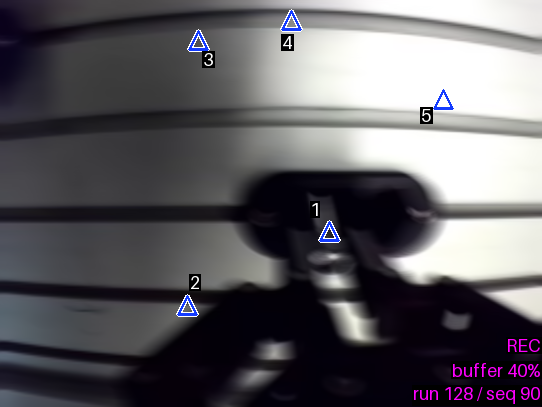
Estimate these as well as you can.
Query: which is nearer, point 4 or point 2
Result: Point 4, it seems.
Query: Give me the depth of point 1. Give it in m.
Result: It's 0.182 meters away.
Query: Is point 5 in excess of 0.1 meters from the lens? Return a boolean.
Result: True
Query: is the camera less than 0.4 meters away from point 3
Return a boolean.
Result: True
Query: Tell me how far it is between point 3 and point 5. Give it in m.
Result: Just about 0.129 meters.
